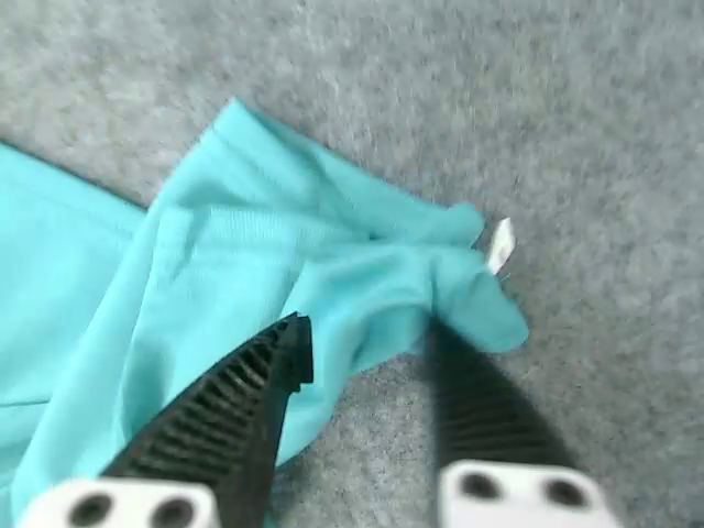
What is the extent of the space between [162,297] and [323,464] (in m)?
0.087

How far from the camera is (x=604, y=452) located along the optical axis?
0.182 m

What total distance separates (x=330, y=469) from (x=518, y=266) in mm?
103

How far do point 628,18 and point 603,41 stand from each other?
0.010 meters

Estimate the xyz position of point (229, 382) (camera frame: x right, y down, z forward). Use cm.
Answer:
(-2.4, 2.6, 10.4)

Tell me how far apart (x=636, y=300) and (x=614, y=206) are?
34 mm

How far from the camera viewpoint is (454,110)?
169 millimetres

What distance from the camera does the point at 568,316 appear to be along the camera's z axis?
17.5 centimetres

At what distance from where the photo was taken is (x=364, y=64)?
16.9 cm

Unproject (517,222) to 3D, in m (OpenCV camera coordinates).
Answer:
(0.059, -0.012, 0.172)

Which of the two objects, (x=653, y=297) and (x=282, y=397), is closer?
(x=282, y=397)

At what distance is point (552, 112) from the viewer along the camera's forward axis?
0.167m

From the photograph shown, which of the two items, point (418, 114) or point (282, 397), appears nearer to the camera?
point (282, 397)

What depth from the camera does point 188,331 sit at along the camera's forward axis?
0.559ft

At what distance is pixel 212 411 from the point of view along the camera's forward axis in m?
0.096

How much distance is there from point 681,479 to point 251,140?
0.640ft

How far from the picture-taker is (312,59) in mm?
170

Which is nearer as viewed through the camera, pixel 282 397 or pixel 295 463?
pixel 282 397

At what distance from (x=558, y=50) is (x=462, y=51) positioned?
3.1 cm

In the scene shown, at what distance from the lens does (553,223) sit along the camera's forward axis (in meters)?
0.172

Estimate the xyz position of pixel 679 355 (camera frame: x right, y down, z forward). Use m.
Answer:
(0.116, 0.034, 0.175)
